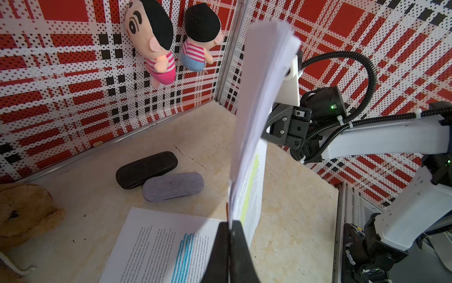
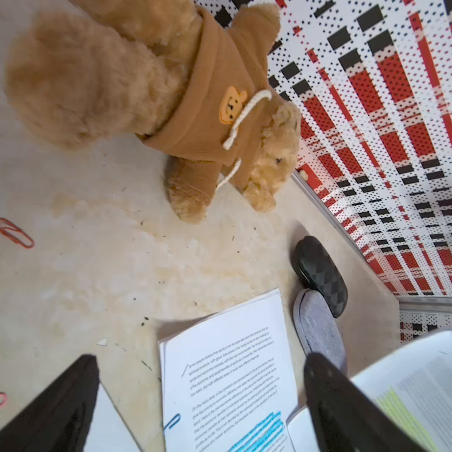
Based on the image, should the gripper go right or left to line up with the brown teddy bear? left
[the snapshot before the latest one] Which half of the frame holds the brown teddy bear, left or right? left
